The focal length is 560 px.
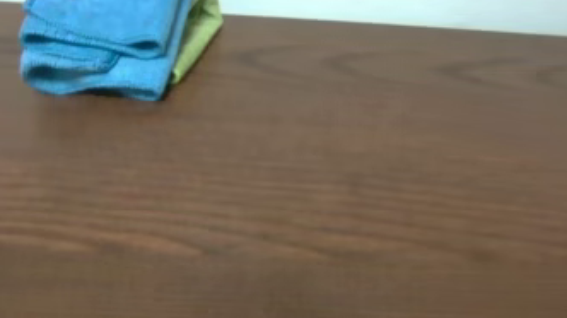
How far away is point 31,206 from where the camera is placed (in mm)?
359

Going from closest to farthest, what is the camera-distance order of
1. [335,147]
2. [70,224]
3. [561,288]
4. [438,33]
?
[561,288] < [70,224] < [335,147] < [438,33]

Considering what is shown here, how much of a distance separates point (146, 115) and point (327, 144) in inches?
5.73

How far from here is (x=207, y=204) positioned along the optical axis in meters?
0.365

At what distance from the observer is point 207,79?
50.0cm

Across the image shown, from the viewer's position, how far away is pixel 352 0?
61.9 cm

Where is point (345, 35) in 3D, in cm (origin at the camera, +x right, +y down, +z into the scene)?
(6.6, -12.9, 58.8)

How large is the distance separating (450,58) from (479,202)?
22.3cm

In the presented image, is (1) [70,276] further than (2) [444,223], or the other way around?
(2) [444,223]

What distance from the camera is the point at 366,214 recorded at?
361mm

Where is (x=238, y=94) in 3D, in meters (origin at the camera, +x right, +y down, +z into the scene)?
(-0.037, -0.054, 0.480)

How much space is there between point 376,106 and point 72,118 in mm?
244

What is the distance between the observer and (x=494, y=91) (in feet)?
1.651

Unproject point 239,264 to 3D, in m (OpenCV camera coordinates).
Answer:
(-0.025, 0.061, 0.323)

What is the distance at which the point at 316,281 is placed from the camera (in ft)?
1.028

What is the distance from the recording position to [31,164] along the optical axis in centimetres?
39.3

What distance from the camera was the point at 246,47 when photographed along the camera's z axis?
555 mm

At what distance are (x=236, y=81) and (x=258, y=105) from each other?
0.045m

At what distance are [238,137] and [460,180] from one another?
0.169 m

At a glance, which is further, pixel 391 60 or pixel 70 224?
pixel 391 60

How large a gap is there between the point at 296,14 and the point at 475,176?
317 millimetres

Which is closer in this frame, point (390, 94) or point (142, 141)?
point (142, 141)

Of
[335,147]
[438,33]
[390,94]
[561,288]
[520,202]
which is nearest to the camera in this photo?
[561,288]
